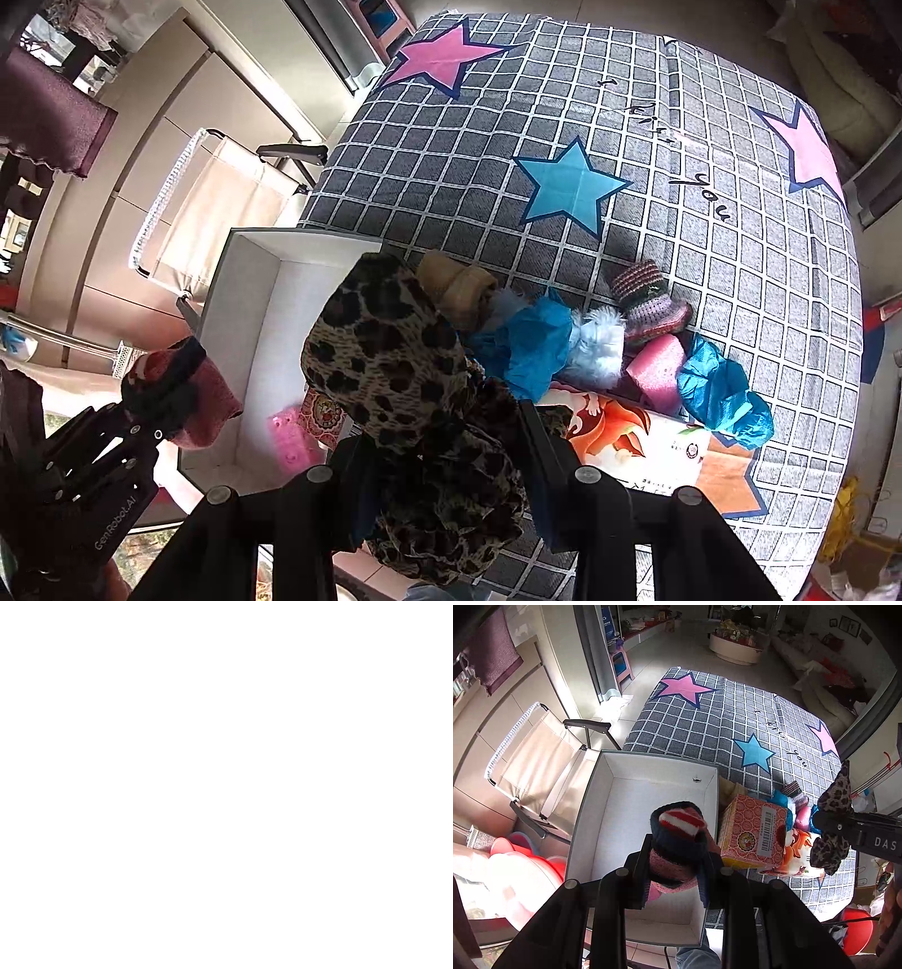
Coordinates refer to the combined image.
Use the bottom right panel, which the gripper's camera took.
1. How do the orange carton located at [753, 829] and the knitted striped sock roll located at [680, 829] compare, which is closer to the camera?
The knitted striped sock roll, I think.
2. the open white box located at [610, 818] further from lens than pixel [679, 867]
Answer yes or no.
Yes.
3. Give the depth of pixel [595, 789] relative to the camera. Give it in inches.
Close to 11.0 in.
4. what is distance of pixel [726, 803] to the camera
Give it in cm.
Close to 31.7 cm.
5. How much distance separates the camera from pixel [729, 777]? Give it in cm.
Somewhere near 38.0 cm.
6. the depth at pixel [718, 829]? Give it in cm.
Close to 25.4 cm.
